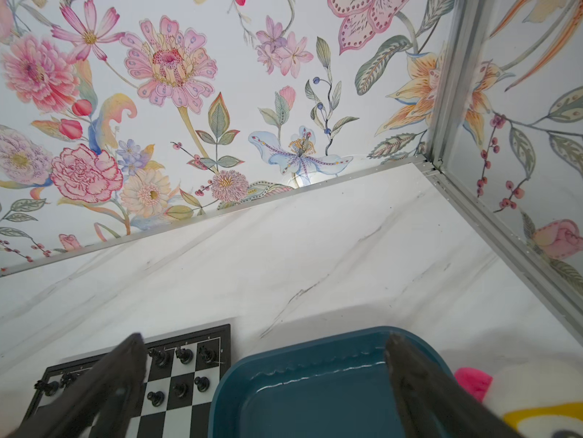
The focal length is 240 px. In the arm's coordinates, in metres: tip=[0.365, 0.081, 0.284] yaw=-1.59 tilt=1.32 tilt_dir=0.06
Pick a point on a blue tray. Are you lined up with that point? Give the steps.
Blue tray: pixel (300, 397)
Going straight down, the gripper lands: below the picture
Gap right in the picture ≈ -0.025 m
Gap up in the picture ≈ 0.042 m
Picture right, in the arm's axes = (cos(yaw), sin(yaw)) = (cos(-1.59), sin(-1.59)) = (-0.019, -1.000)
Picture up, in the arm's axes = (-sin(yaw), cos(yaw)) = (1.000, -0.019)
Move = gap right × picture right + gap up × picture up = -0.025 × (-0.019, -1.000) + 0.042 × (1.000, -0.019) = (0.042, 0.024) m
New position = tip + move = (0.365, 0.081) + (0.042, 0.024) = (0.407, 0.105) m
Distance to move = √(0.042² + 0.024²) = 0.048 m
Lined up (within 0.02 m)? 0.048 ≥ 0.02, so no
